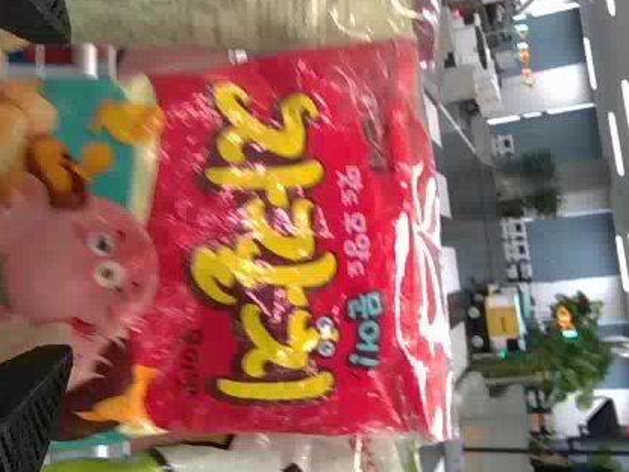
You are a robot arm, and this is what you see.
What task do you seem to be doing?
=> I seem to be reaching for or handling a packaged snack bag with the gripper.
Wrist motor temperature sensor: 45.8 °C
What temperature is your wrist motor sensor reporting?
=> 45.8 °C
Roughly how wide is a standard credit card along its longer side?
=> About 8.6 centimetres
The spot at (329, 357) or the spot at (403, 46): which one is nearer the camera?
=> the spot at (329, 357)
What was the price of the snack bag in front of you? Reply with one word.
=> Unknown
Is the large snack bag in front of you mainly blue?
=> No, it's mainly red.
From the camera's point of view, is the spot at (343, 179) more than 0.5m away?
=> no
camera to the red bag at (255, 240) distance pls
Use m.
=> 0.226m
